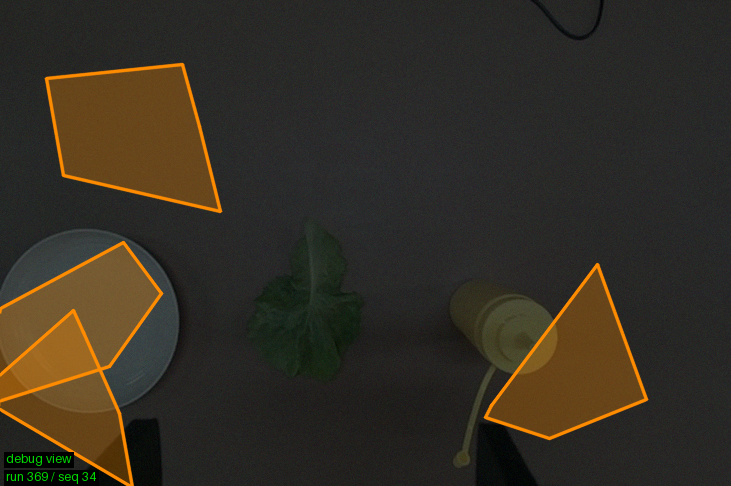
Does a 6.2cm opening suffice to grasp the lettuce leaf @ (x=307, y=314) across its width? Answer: nope
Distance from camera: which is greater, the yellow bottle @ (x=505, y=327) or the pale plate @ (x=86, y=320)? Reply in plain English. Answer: I'd go with the pale plate.
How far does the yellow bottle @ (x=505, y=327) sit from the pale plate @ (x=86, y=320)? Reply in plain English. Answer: 45.0cm
